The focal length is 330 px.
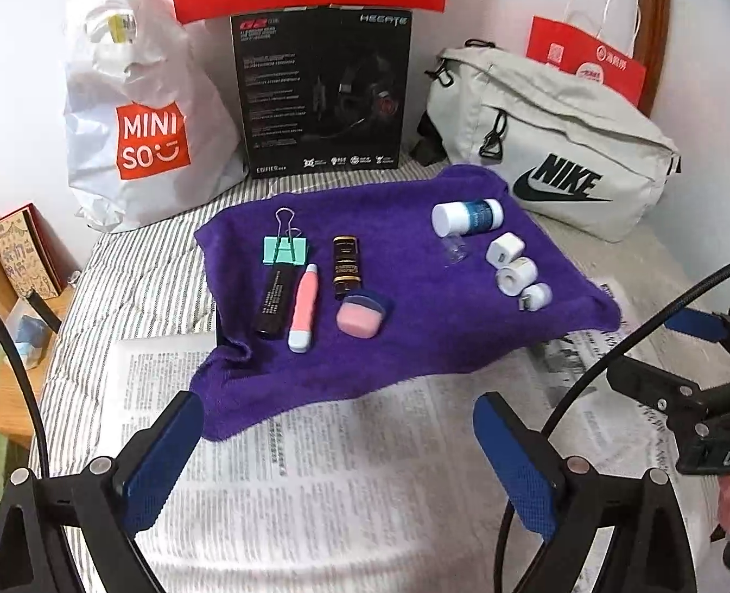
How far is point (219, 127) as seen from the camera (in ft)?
1.077

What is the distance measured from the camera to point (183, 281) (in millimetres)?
302

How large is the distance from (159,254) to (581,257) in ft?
1.683

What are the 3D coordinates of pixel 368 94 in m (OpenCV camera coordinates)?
(0.008, -0.253, 0.363)

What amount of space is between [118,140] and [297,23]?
0.238 metres

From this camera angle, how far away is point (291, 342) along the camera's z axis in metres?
0.248

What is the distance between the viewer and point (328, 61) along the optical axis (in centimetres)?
31.9

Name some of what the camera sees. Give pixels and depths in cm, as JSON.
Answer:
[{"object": "newspaper", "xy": [344, 476], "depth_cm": 19.9}, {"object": "pink case", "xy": [360, 318], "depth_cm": 26.0}, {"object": "purple towel", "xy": [430, 325], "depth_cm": 27.8}]

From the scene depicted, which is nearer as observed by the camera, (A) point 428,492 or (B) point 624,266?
(A) point 428,492

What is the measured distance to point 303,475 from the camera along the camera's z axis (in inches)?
7.75

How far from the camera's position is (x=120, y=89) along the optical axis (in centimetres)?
19.7

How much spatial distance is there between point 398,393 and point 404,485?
7.0 centimetres

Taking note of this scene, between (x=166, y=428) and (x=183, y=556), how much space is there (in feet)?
0.532

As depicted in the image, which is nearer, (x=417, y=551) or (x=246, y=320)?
(x=417, y=551)

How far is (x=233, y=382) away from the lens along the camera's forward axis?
0.198 meters

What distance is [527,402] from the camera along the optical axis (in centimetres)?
23.8

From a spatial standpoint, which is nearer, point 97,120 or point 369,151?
point 97,120

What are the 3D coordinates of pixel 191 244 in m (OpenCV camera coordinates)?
(-0.196, -0.060, 0.340)
